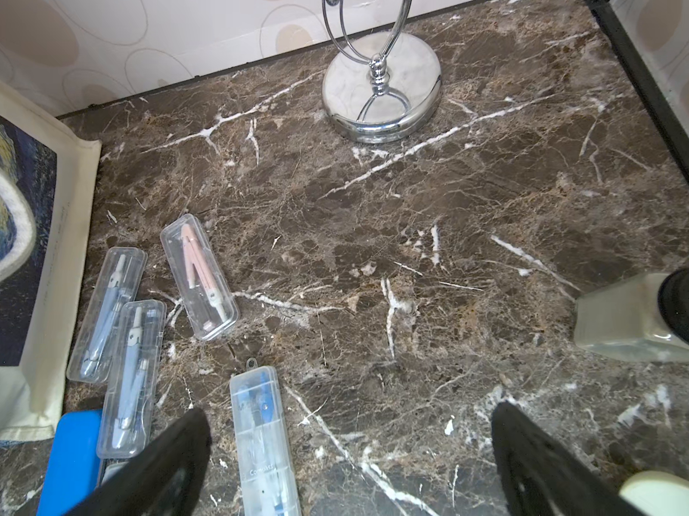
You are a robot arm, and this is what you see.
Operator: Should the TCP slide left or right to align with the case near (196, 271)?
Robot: Left.
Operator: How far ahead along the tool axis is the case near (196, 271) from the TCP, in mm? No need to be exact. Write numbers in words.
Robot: Two hundred fourteen millimetres.
